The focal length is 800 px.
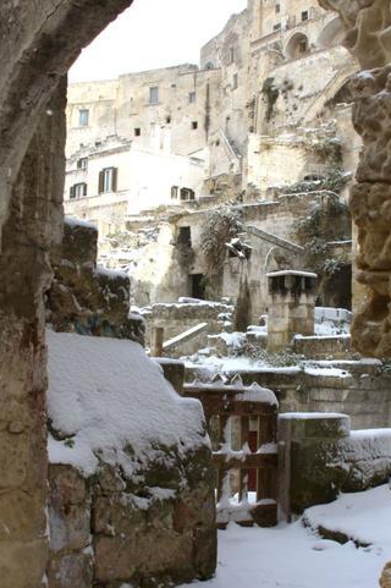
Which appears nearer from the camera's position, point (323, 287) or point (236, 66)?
point (323, 287)

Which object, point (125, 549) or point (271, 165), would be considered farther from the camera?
point (271, 165)

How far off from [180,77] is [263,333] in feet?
146

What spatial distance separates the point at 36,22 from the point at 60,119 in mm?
848

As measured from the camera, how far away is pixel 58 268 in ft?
16.1

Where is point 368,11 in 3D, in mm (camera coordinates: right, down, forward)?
(480, -782, 2249)

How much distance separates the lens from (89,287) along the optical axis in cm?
504

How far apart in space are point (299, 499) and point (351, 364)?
9.42 metres

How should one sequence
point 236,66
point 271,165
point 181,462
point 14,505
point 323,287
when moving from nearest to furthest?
1. point 14,505
2. point 181,462
3. point 323,287
4. point 271,165
5. point 236,66

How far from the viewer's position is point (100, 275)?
510 cm

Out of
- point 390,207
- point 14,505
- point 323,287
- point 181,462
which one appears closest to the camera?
point 390,207

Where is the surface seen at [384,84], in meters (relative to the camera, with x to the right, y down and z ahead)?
(0.50, -0.55, 2.14)

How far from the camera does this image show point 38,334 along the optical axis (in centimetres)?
405

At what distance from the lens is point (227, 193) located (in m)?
36.2

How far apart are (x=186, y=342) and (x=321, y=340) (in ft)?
17.7

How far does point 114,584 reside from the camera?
4.24 m

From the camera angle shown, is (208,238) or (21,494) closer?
(21,494)

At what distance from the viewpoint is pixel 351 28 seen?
7.61 ft

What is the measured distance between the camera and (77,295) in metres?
5.01

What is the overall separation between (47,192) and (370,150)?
237 centimetres

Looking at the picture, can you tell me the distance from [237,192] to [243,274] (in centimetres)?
1018

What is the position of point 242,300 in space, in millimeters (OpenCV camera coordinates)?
(1535, 204, 26066)

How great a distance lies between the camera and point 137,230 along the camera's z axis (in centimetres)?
3472
